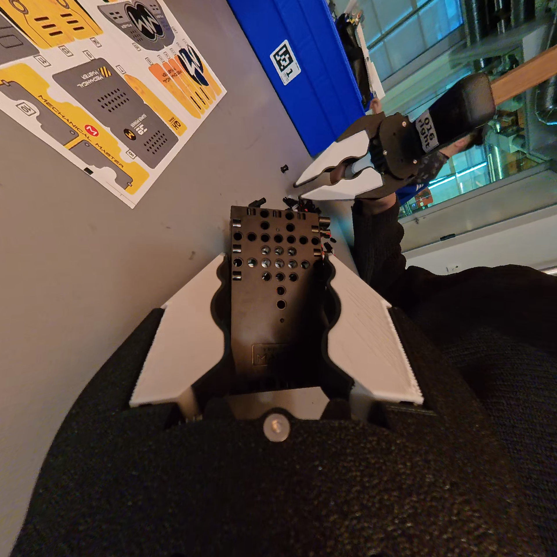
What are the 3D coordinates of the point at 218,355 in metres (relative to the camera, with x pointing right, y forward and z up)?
(-0.019, 0.072, -0.024)

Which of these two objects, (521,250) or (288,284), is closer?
(288,284)

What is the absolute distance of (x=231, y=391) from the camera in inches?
4.46

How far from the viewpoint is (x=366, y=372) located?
2.68 inches

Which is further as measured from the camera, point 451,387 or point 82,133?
point 82,133

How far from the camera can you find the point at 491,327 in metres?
0.271

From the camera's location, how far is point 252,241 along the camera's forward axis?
0.450 feet

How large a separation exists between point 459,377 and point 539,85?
4.683m

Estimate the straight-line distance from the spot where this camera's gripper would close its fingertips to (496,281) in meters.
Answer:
0.339

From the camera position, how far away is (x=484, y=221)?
284.4 centimetres

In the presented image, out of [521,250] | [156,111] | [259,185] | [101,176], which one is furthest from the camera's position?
[521,250]

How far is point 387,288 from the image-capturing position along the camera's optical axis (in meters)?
0.457

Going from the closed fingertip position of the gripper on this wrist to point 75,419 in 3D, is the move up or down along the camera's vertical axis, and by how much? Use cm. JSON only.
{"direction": "down", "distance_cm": 4.9}

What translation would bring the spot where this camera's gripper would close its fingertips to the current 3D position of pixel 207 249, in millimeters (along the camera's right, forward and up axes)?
(-47, 1, 5)

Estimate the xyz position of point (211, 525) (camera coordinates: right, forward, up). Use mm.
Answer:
(-11, 39, -41)

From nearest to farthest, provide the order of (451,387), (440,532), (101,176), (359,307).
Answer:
(440,532), (451,387), (359,307), (101,176)

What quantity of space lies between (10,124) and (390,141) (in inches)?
12.27

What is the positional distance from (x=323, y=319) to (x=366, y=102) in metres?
1.733

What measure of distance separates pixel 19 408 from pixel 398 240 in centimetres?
48.2

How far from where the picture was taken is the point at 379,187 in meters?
0.277

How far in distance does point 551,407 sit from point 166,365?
1.030 ft

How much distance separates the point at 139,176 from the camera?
0.128 m

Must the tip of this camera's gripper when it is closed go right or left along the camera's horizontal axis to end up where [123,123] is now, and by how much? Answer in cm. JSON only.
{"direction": "left", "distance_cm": 8.6}

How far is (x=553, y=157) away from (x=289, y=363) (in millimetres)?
4462

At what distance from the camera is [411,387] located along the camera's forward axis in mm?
64

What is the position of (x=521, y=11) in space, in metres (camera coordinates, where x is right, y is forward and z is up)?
(3.235, 3.108, 3.548)

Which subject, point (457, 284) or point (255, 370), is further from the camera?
point (457, 284)
